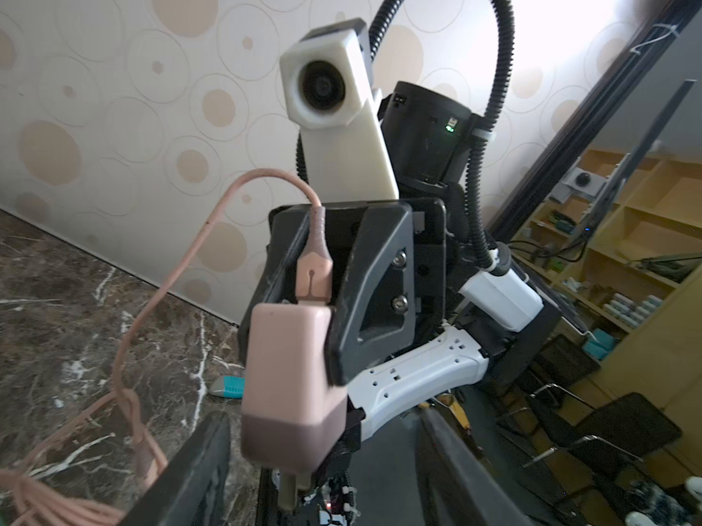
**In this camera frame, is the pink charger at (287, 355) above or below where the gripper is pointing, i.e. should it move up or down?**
up

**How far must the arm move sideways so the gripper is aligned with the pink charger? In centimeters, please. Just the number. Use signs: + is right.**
-0.9

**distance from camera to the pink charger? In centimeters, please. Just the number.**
9.9

